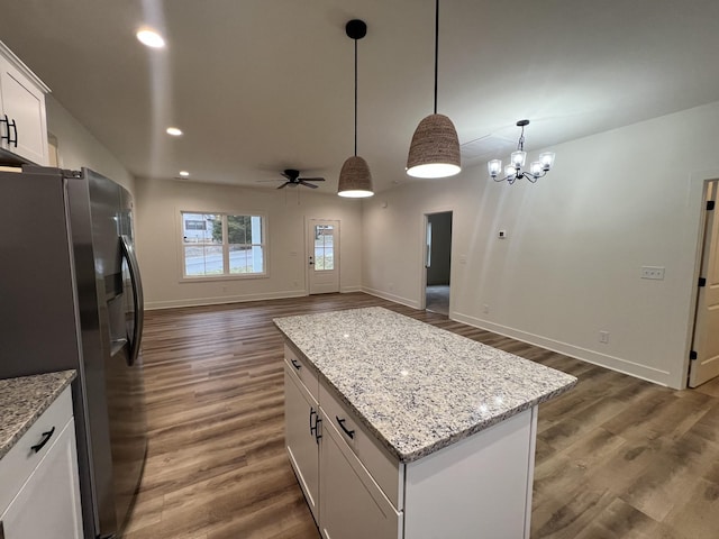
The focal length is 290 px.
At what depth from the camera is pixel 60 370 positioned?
3.90 feet

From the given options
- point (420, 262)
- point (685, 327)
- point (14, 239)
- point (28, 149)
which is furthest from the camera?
point (420, 262)

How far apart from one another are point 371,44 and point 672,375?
3987 millimetres

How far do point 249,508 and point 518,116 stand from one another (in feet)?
12.2

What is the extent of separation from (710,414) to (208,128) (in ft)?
17.6

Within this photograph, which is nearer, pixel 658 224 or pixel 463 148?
pixel 658 224

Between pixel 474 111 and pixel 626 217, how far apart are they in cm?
199

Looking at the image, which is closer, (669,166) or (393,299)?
(669,166)

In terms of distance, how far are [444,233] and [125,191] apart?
934 centimetres

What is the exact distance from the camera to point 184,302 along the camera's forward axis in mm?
6285

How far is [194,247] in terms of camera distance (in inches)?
250

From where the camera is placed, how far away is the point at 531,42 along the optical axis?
1.83 meters

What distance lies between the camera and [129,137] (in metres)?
3.49

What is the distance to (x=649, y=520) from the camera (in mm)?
1523

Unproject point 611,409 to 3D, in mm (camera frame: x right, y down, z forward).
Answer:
(2150, 1192, 2512)

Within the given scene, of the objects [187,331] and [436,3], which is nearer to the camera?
[436,3]

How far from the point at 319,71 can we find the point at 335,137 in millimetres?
1366

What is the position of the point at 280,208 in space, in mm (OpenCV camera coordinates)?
(-1888, -1459, 7023)

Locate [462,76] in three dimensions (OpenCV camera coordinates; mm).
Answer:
(777, -1457, 2229)

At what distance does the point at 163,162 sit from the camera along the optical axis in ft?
15.1

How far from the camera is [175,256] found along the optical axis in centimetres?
612

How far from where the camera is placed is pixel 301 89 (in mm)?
2445

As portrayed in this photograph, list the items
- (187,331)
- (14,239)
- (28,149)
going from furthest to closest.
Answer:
(187,331) → (28,149) → (14,239)
